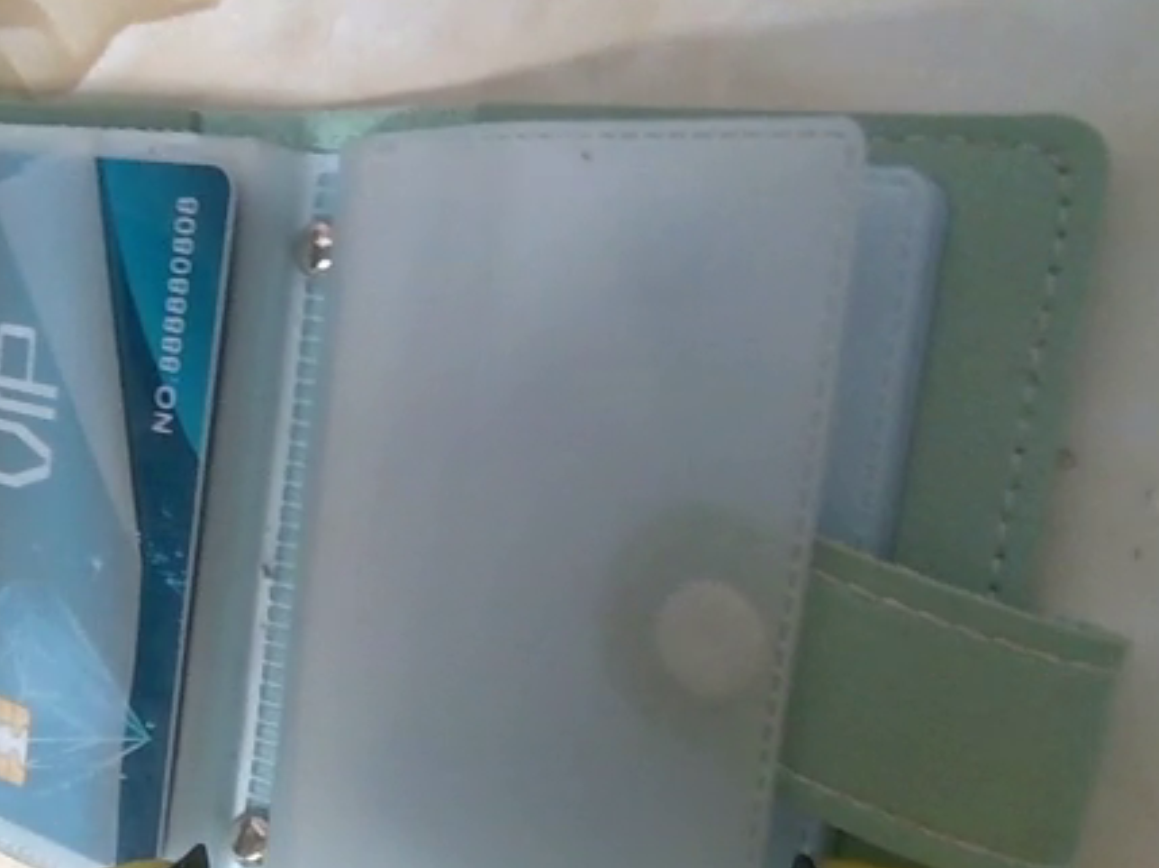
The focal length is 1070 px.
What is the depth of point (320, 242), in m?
0.117
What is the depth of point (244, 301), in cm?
11.8
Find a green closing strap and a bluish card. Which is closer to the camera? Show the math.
Green closing strap: pixel (946, 709), depth: about 8.3 cm
Bluish card: pixel (63, 290), depth: about 12.7 cm
Depths: 8.3 < 12.7
Closer: green closing strap
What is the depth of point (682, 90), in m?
0.105
